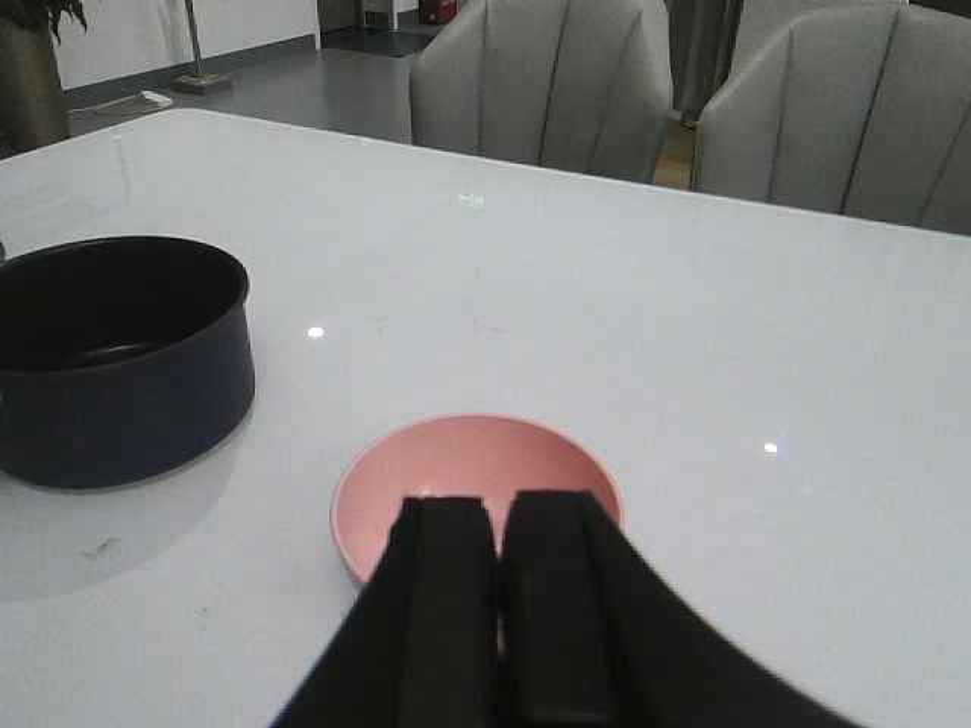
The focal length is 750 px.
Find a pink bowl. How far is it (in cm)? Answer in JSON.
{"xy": [483, 455], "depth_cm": 40.2}
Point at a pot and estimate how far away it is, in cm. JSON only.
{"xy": [102, 387], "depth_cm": 38.5}
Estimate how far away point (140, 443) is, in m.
0.417
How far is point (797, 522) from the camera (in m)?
0.421
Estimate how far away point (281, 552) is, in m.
0.392
